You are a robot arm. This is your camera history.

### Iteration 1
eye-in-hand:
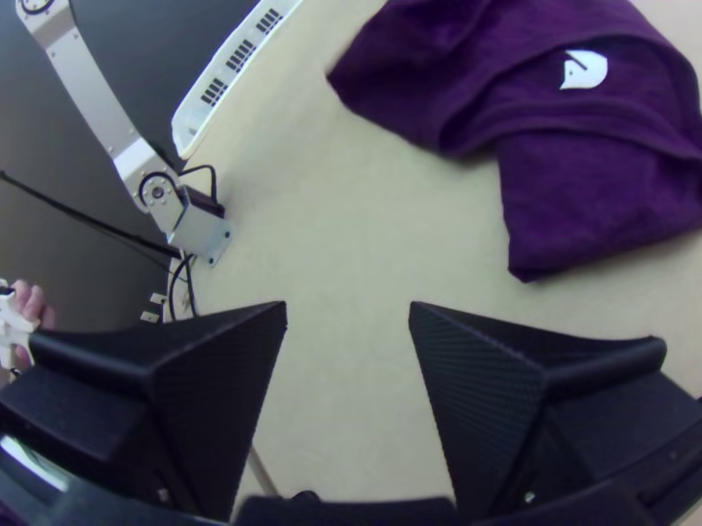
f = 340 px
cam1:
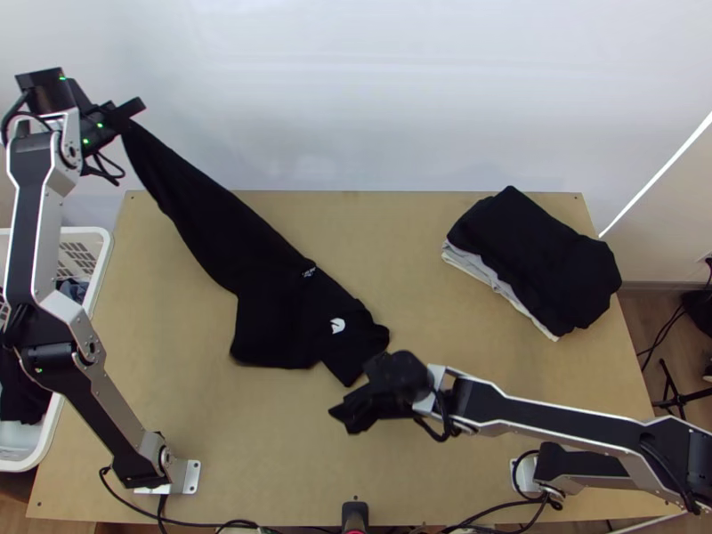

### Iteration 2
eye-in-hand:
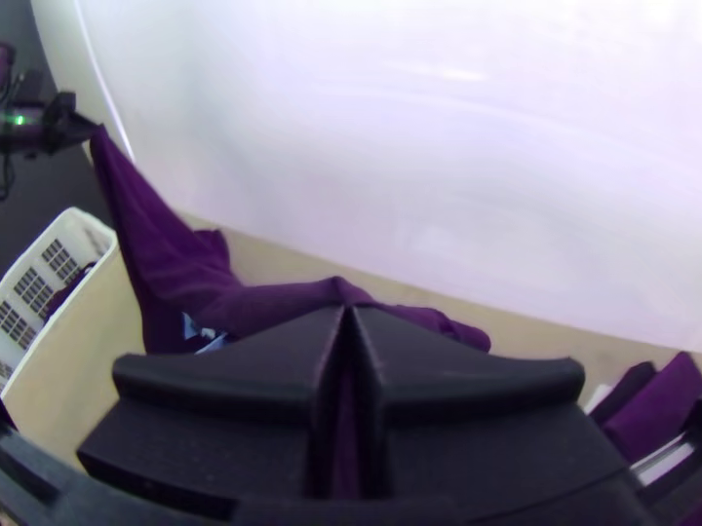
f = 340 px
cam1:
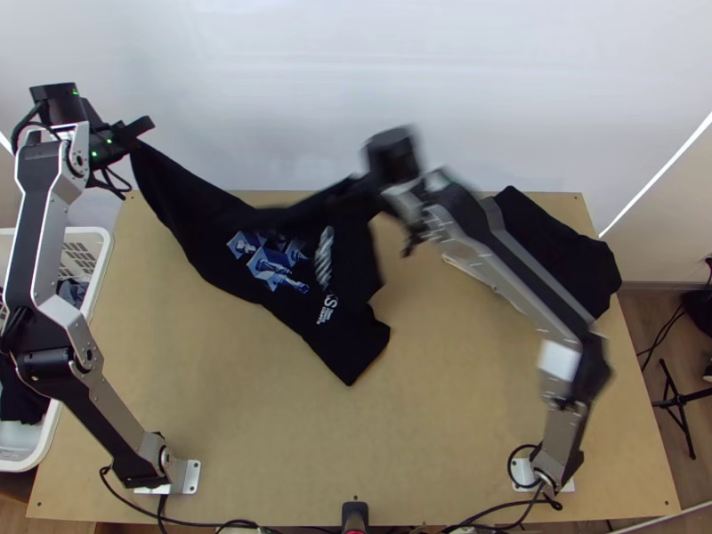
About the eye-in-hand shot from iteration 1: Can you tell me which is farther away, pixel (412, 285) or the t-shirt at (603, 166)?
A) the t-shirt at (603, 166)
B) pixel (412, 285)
B
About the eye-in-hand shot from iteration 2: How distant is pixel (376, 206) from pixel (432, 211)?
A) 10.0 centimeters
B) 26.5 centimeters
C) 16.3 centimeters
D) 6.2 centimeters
A
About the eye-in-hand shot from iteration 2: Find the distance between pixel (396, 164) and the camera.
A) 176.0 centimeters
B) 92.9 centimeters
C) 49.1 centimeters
C
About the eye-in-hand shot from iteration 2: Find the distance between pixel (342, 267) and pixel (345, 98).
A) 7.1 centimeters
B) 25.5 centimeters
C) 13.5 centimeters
B
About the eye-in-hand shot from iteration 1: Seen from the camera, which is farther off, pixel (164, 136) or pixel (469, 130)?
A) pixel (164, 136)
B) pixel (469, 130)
A
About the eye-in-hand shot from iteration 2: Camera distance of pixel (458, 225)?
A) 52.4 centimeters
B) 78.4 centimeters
A
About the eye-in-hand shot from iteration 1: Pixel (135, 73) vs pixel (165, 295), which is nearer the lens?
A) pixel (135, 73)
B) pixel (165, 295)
A
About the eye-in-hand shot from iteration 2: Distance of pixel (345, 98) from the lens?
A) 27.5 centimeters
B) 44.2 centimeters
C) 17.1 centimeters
B
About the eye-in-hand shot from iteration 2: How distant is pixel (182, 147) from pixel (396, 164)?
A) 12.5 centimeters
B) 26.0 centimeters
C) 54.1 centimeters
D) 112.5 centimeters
C
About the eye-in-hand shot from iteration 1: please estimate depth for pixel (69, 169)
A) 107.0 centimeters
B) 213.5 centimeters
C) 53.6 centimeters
A
